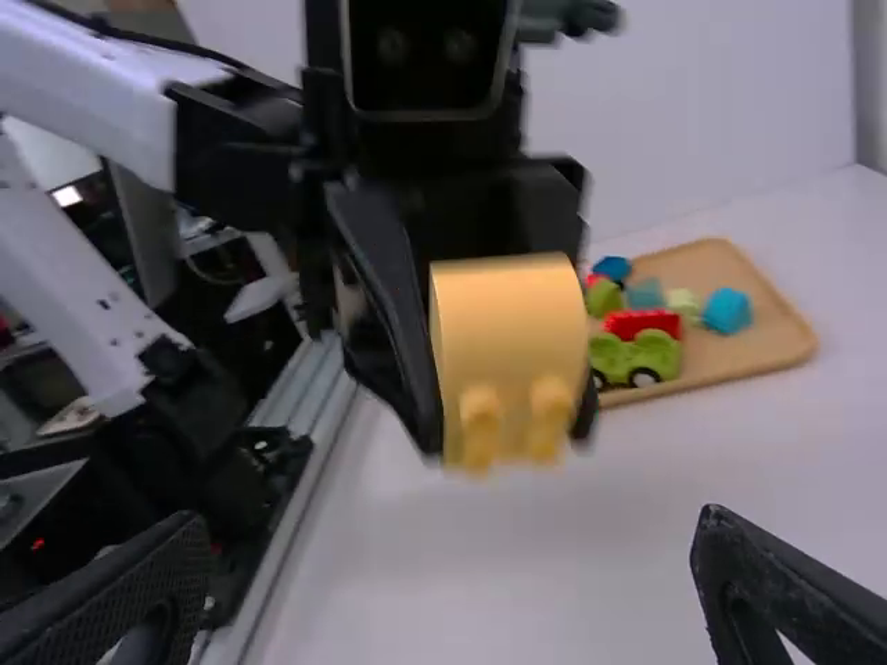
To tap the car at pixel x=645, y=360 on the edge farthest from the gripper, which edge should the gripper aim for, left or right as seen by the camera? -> right
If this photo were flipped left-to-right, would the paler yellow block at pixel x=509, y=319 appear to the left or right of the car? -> right
